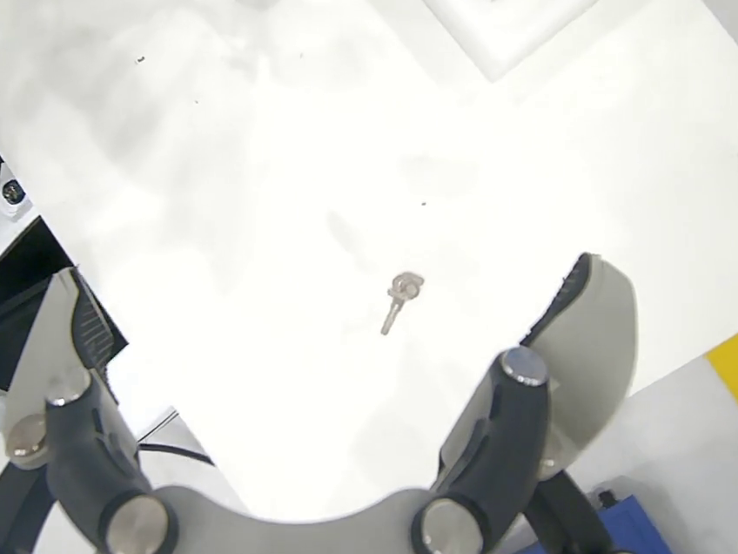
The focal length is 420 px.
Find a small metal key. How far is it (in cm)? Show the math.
Pixel: (405, 285)
Edge pixels: (384, 334), (412, 272)
Span in the image = √((412 - 384)² + (334 - 272)²) = 68 px
Actual span ≈ 6.5 cm
Distance = focal length · actual span / span in the image = 420 · 6.5 / 68 = 40.1 cm
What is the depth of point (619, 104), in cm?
32.5
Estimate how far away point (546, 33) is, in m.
0.310
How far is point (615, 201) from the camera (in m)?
0.337
